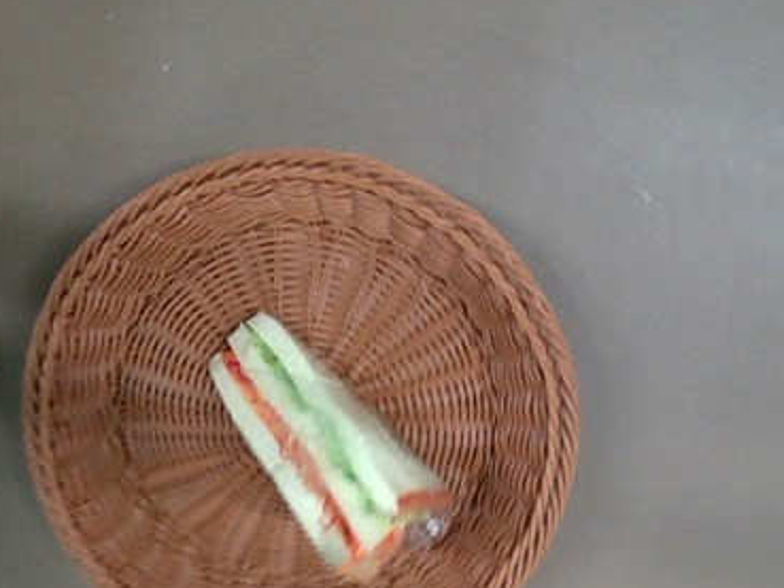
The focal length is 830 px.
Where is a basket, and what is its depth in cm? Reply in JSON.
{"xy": [381, 270], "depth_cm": 44.9}
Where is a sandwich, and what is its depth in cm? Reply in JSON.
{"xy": [358, 491], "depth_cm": 37.5}
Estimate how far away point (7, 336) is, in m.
0.49
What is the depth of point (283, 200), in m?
0.42
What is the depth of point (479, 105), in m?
0.44
